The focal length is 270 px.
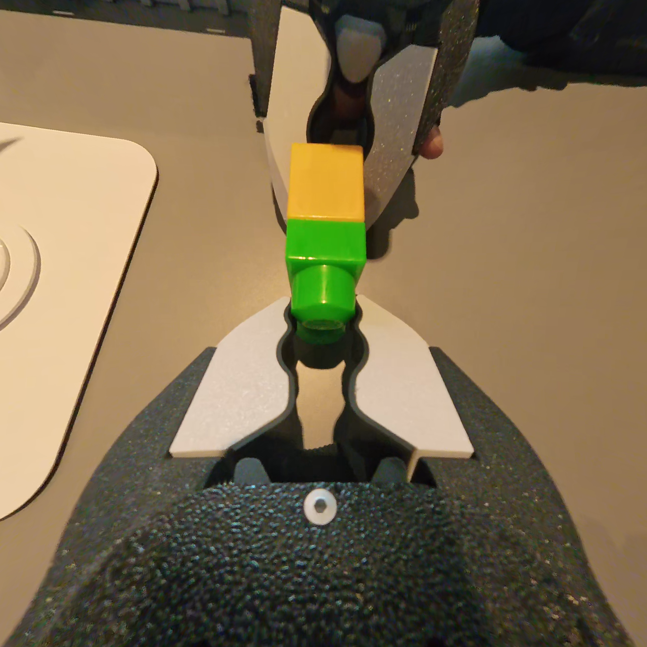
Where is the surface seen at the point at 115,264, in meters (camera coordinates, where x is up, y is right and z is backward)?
(0.035, -0.123, -0.161)

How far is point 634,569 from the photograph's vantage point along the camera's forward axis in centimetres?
13.5

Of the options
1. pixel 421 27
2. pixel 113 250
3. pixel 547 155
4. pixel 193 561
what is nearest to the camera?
pixel 193 561

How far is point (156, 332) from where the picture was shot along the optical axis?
15.4 cm

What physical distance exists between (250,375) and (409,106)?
0.473 ft

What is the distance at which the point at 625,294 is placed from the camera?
7.11 inches

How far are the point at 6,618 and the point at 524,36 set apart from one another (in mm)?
470

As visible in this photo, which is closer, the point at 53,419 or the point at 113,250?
the point at 53,419

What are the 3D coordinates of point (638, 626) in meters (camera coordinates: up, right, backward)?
(-0.143, 0.149, -0.128)

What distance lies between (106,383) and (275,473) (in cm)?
10.1

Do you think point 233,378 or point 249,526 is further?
point 233,378

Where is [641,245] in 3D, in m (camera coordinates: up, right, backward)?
(0.055, 0.226, -0.193)

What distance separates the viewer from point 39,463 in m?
0.13

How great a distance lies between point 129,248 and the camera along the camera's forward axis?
164 mm

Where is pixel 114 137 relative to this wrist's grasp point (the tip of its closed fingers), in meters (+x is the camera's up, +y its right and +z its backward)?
(0.119, -0.146, -0.048)

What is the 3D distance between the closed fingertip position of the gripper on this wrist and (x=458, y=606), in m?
0.12

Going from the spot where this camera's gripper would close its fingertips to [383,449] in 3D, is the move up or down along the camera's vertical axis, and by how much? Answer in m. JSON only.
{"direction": "down", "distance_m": 0.042}

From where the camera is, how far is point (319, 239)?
105 millimetres

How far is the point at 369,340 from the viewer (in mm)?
95

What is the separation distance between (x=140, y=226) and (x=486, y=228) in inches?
9.06

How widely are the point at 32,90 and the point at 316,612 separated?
0.34 metres

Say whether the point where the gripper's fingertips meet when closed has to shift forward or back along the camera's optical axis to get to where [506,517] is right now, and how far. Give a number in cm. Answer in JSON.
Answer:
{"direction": "back", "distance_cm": 9.2}

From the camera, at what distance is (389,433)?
0.07 metres

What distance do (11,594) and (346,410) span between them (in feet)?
0.54

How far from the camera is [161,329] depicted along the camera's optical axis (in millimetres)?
155

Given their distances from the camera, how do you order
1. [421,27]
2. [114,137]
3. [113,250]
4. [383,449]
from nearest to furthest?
[383,449] → [421,27] → [113,250] → [114,137]
